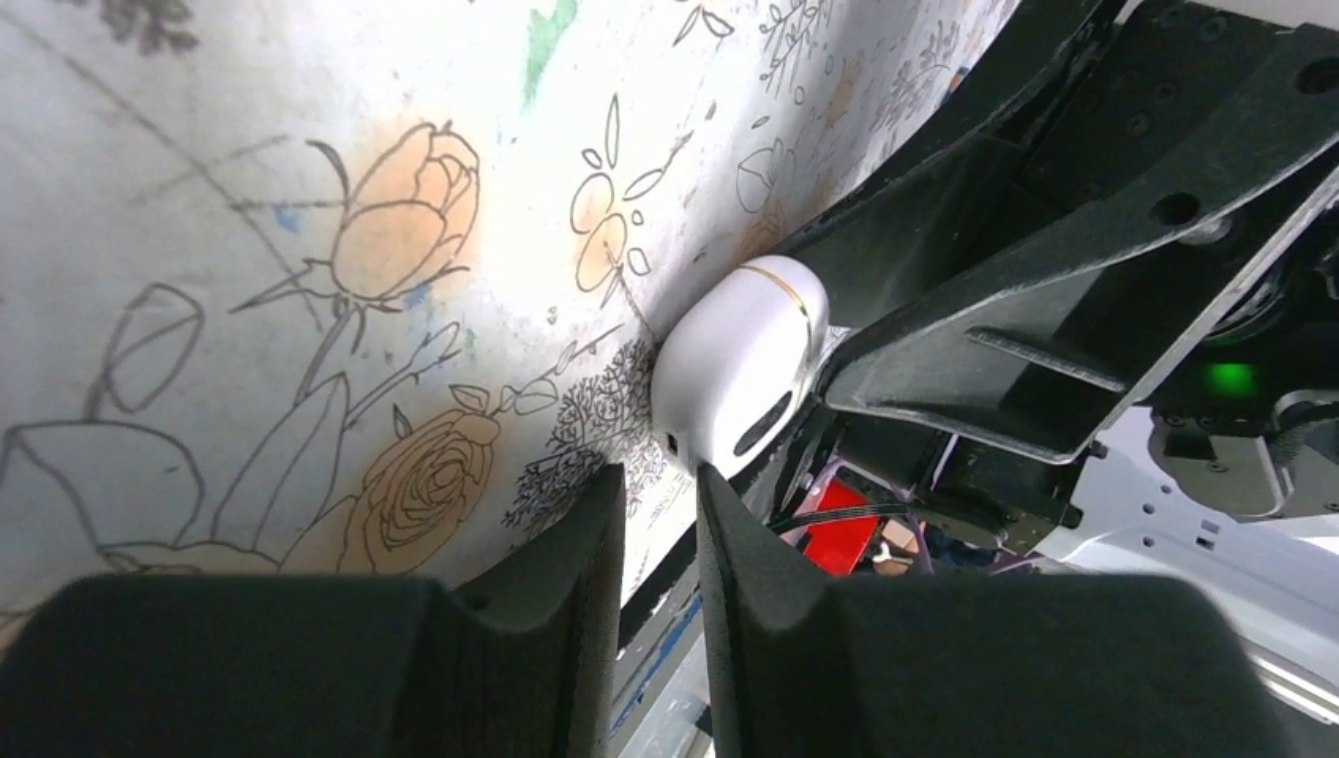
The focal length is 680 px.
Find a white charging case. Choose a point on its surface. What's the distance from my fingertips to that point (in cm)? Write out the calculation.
Where the fingertips would meet: at (662, 471), depth ≈ 14.9 cm
White charging case: at (741, 351), depth ≈ 12.8 cm
Ahead = object depth - fingertip depth = 12.8 - 14.9 = -2.1 cm
Right of the fingertips ≈ 1.5 cm
Down from the fingertips ≈ -2.5 cm
Distance = sqrt(ahead^2 + right^2 + down^2) = sqrt((-2.1)^2 + 1.5^2 + (-2.5)^2) = 3.6 cm
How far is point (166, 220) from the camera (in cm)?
4.7
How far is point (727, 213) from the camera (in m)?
0.140
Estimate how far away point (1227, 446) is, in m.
0.235
